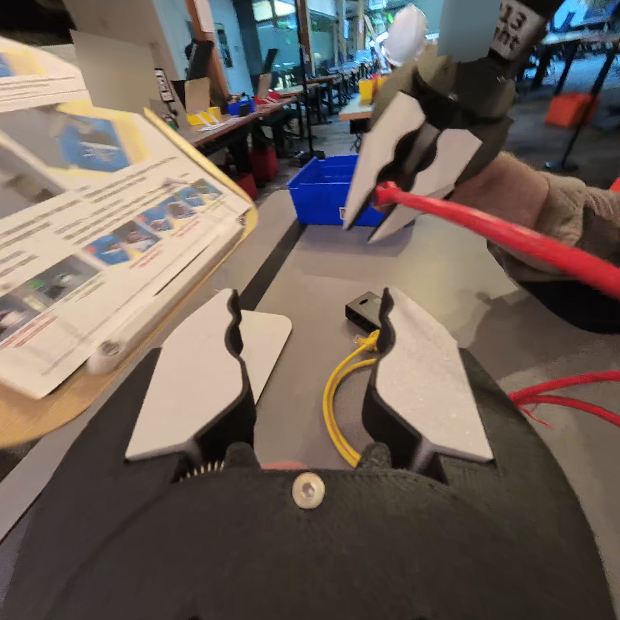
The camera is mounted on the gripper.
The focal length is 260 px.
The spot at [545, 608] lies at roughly 3.7 cm from the camera.
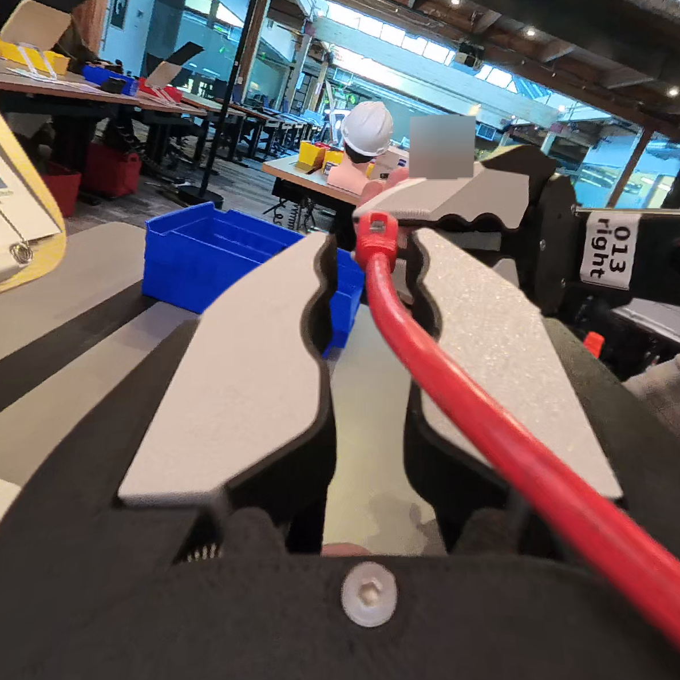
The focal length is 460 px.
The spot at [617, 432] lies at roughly 7.0 cm from the camera.
